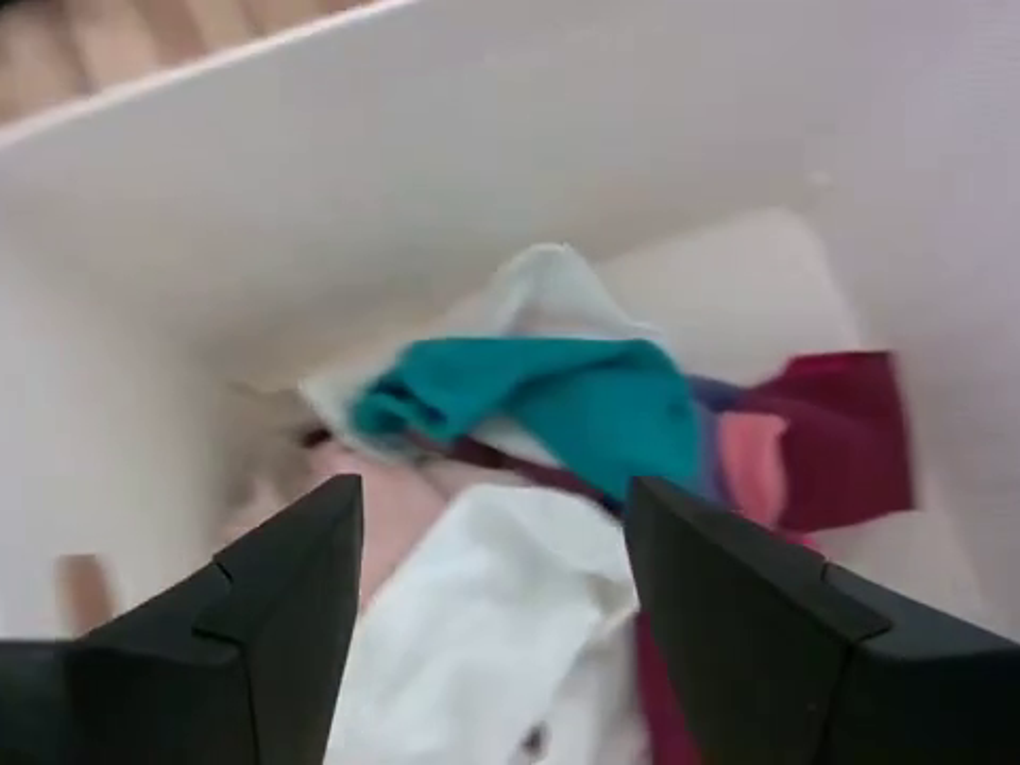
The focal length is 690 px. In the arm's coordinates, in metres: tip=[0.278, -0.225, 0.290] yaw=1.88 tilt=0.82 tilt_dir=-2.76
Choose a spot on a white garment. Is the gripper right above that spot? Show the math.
White garment: at (481, 617)
Spot straight below the gripper: (499, 625)
Error right in the picture ≈ -0.005 m
Error up in the picture ≈ 0.003 m
Picture right, in the arm's axes = (cos(yaw), sin(yaw)) = (cos(1.88), sin(1.88)) = (-0.304, 0.953)
Picture up, in the arm's axes = (-sin(yaw), cos(yaw)) = (-0.953, -0.304)
Move = error right × picture right + error up × picture up = -0.005 × (-0.304, 0.953) + 0.003 × (-0.953, -0.304) = (-0.001, -0.006) m
New position = tip + move = (0.278, -0.225) + (-0.001, -0.006) = (0.277, -0.231) m
Length of the move = √((-0.001)² + (-0.006)²) = 0.006 m
Lined up (within 0.02 m)? 0.006 < 0.02, so yes
